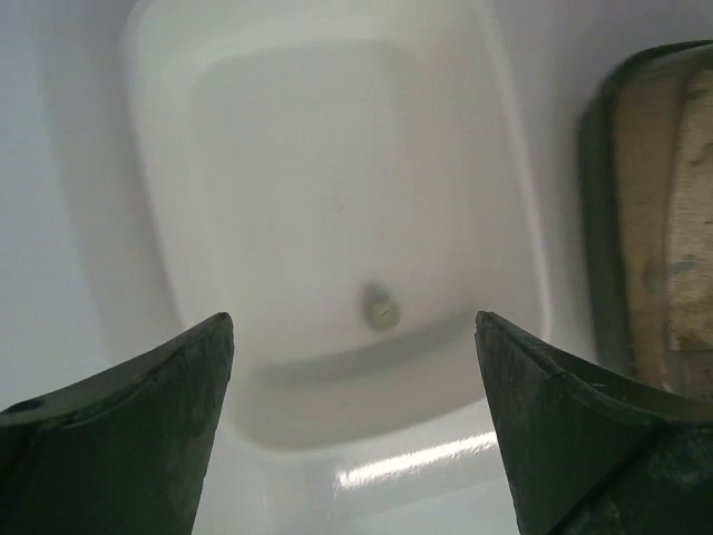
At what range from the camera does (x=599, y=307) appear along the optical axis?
1.473ft

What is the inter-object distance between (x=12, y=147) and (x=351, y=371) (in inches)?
13.11

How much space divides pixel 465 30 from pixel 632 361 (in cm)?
32.4

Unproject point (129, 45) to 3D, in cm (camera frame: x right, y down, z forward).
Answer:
(-15.5, -15.0, 28.8)

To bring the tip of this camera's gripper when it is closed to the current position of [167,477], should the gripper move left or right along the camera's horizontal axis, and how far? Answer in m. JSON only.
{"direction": "left", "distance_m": 0.041}

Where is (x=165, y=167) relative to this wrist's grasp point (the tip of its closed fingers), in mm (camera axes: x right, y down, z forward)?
(-142, -93, 170)

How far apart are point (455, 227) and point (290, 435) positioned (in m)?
0.236

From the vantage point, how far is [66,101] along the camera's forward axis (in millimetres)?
348

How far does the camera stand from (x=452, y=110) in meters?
0.403

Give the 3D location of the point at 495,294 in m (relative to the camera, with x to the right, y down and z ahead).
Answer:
(0.127, 0.025, 0.408)

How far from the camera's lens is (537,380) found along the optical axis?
9.7cm

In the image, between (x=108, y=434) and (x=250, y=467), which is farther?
(x=250, y=467)

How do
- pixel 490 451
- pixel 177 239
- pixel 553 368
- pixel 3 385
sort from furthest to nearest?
pixel 490 451 > pixel 3 385 > pixel 177 239 > pixel 553 368

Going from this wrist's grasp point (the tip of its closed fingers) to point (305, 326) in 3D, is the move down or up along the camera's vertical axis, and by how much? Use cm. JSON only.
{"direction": "down", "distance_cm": 3.3}

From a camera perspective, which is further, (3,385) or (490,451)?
(490,451)

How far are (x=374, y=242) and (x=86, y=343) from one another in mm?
258

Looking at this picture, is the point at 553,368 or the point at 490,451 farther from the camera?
the point at 490,451

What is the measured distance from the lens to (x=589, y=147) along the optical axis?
0.414m

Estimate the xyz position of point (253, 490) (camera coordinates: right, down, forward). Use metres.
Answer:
(-0.094, 0.197, 0.382)

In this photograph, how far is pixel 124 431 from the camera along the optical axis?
0.261ft

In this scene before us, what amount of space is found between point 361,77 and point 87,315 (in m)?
0.313

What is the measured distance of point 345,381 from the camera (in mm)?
394

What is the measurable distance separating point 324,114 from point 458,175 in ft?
0.450

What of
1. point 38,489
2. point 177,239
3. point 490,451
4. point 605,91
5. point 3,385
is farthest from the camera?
point 490,451

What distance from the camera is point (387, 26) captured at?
390 mm

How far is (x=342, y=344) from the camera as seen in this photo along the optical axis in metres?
0.394

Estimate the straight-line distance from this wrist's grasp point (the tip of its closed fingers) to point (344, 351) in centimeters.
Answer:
25.2
